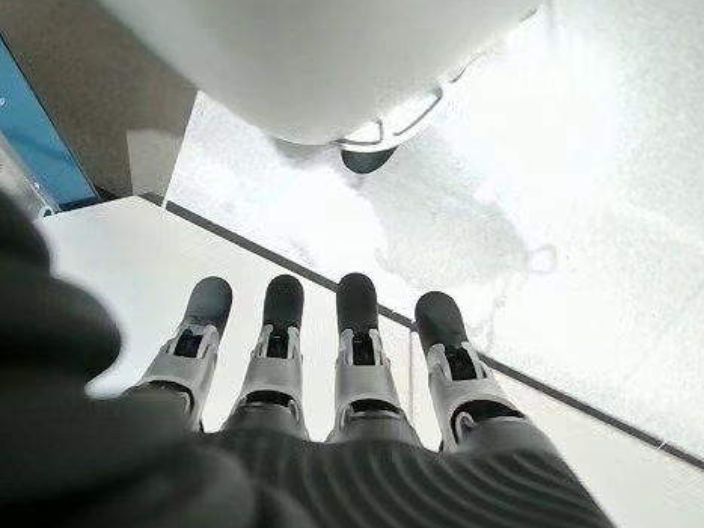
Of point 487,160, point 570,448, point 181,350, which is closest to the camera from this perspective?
point 181,350

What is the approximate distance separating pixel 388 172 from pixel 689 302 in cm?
40.9

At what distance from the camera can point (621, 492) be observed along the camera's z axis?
1.459 feet

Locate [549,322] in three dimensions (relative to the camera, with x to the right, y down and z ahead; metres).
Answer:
(0.266, 0.081, 0.656)

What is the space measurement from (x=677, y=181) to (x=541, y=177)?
0.144m

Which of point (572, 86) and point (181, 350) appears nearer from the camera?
point (181, 350)

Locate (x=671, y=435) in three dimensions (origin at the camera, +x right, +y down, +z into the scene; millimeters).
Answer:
(438, 239, 670)

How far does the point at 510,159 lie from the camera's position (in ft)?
1.971

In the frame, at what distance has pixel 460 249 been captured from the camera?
644 mm

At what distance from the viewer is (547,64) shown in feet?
1.852

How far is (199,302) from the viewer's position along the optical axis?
127 millimetres

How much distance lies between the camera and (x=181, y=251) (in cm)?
51.5

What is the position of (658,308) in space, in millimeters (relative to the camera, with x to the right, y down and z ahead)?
(385, 59, 629)

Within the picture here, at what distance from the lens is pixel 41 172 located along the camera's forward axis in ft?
1.318

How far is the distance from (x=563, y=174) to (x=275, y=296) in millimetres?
539

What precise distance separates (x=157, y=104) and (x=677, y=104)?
0.645 metres

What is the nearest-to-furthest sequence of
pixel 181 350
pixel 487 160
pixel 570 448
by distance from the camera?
pixel 181 350, pixel 570 448, pixel 487 160

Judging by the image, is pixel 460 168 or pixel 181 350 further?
pixel 460 168

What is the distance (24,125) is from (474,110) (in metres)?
0.487

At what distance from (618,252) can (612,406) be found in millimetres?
220

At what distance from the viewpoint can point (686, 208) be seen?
591 millimetres

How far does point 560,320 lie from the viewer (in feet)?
2.146
